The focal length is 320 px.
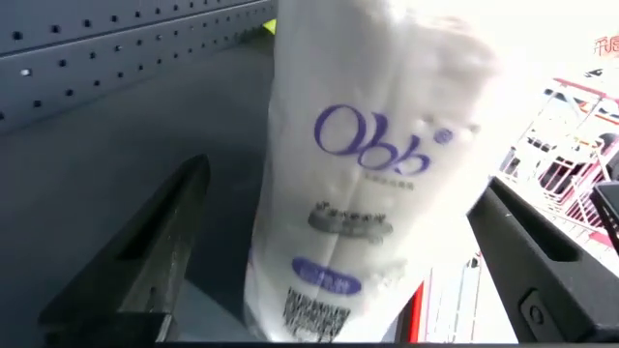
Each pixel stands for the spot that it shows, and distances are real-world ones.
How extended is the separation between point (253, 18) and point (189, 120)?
270mm

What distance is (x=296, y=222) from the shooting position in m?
0.095

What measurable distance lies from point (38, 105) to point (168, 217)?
0.750 feet

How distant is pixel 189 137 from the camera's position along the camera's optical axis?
26.5cm

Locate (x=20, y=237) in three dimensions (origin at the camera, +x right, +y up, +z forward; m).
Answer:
(-0.157, -0.031, 0.170)

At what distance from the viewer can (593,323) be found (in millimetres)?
65

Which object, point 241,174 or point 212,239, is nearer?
point 212,239

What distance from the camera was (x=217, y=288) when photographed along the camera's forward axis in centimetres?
17.2

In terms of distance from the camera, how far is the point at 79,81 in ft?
0.846

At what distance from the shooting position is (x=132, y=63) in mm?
301

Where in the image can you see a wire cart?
[580,145]

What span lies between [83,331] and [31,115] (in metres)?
0.246

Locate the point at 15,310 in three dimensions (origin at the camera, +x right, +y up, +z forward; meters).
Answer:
(-0.134, -0.060, 0.144)

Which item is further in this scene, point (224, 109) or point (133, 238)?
point (224, 109)

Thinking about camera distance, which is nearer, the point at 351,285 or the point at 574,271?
the point at 574,271

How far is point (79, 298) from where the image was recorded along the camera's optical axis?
0.068 metres

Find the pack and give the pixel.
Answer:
(372, 193)

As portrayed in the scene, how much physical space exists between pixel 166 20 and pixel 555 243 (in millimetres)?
364

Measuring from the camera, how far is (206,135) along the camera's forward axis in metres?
0.272
